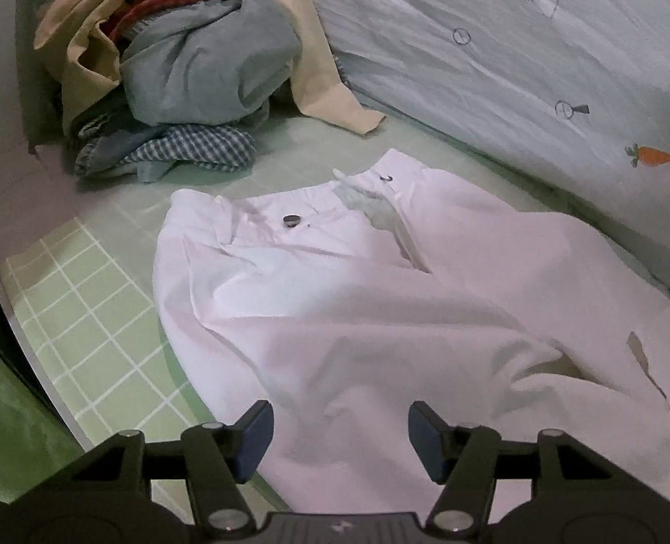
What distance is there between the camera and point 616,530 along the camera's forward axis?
40mm

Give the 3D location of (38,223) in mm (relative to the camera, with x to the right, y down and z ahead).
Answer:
(-341, -68, 338)

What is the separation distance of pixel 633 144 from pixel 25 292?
29.40 inches

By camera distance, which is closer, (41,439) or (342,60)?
(41,439)

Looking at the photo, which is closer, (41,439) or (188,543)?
(188,543)

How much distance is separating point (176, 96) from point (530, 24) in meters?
0.483

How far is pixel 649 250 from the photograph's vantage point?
0.451m

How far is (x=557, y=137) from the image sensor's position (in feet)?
1.528

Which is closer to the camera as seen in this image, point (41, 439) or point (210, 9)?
point (41, 439)

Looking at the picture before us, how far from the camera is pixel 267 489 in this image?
0.210 m

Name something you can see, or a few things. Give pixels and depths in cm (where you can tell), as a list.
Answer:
- dark button (291, 221): 38.1 cm
- pale duvet (545, 50): 41.6 cm
- green checked sheet (86, 336): 26.2 cm
- white trousers (392, 305)

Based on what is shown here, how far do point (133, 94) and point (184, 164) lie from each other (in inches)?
4.52

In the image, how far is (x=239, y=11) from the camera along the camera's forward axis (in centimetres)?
37.0

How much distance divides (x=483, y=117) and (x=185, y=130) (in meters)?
0.429

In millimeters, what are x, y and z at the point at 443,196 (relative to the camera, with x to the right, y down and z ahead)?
(127, -91, 433)

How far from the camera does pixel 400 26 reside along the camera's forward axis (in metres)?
0.531

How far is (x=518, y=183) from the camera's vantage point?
0.552m

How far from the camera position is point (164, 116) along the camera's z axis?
377 millimetres
